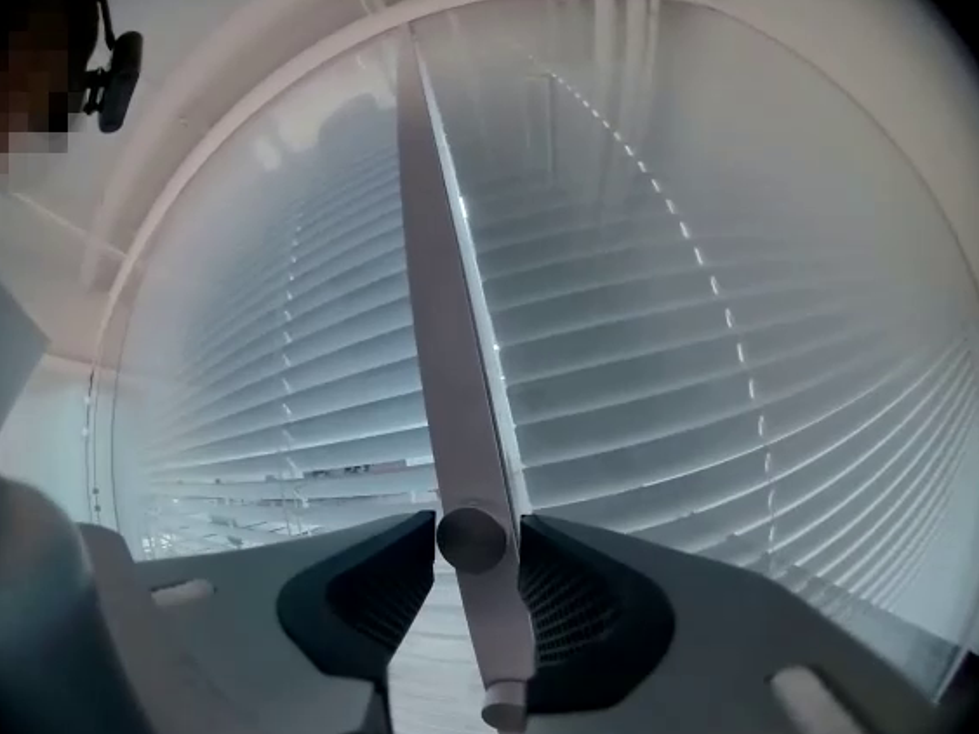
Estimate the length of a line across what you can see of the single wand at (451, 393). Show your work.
Physical span ≈ 3.0 cm
Edges: (424, 397), (489, 388)
Span in the image = √((489 − 424)² + (397 − 388)²) = 66 px
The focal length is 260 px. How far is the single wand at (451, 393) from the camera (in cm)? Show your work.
Distance from the camera = focal length × physical span / span in the image = 260 × 3.0 / 66 = 11.8 cm
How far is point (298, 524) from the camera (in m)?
0.199
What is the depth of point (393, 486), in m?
0.185
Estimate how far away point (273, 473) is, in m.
0.212
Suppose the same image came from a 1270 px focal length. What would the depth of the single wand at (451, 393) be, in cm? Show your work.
Distance from the camera = focal length × physical span / span in the image = 1270 × 3.0 / 66 = 57.7 cm
